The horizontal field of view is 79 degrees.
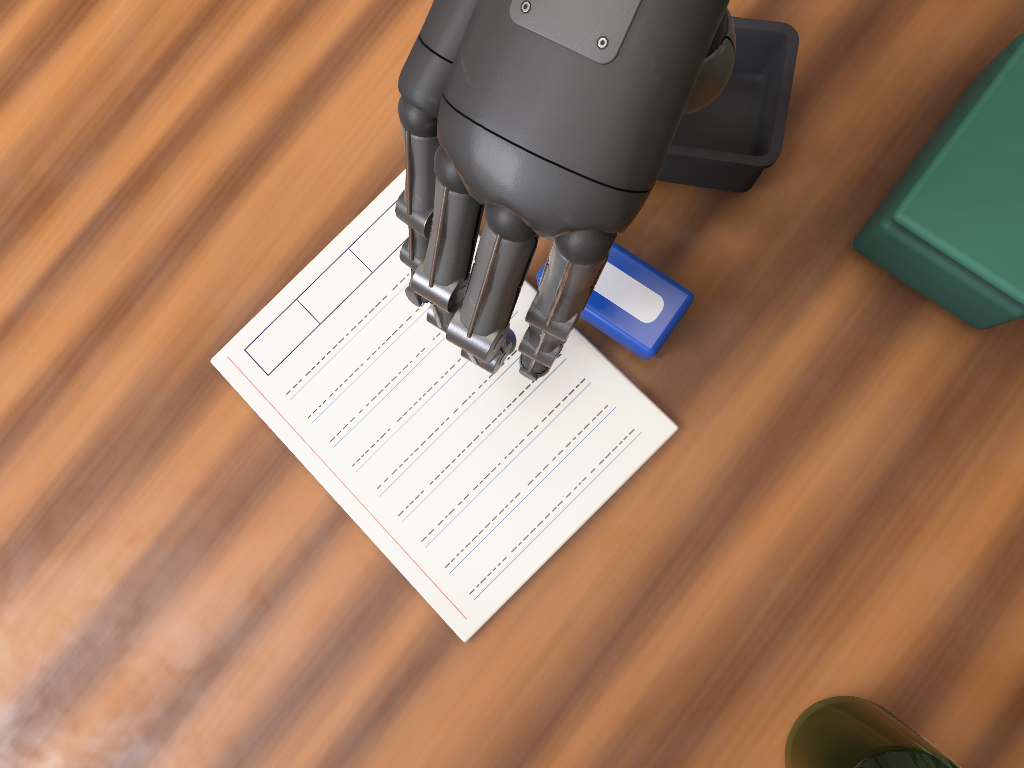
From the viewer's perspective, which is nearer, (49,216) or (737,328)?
(737,328)

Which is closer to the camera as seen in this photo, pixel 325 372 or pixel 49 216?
pixel 325 372

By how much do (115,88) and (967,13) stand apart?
563 mm

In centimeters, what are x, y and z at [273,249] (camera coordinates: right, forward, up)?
(-15.7, 41.0, 8.9)

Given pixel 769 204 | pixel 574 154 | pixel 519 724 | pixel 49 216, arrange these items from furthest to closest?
1. pixel 49 216
2. pixel 769 204
3. pixel 519 724
4. pixel 574 154

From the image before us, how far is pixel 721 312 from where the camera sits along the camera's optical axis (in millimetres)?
379

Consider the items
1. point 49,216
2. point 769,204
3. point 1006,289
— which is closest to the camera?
point 1006,289

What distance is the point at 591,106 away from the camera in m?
0.177

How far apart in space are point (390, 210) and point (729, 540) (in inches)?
11.46

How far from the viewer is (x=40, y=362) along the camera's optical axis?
0.416 metres

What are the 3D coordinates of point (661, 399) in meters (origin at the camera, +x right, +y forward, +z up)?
(0.090, 0.376, -0.009)

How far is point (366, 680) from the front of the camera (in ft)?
1.219

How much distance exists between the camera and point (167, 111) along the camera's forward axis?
430 millimetres

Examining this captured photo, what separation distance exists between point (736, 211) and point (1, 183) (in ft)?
1.636

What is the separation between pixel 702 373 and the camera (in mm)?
375

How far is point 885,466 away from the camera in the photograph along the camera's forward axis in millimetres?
360

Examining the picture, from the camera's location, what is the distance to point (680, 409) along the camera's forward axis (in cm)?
37.4

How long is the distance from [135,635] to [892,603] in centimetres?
45.1

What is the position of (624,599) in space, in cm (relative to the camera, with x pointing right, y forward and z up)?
(6.6, 36.4, -12.6)

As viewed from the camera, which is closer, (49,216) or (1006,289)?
(1006,289)

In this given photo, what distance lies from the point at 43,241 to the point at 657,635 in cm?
47.7

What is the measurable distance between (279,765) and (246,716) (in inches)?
1.36

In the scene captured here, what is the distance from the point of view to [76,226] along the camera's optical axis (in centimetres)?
42.5
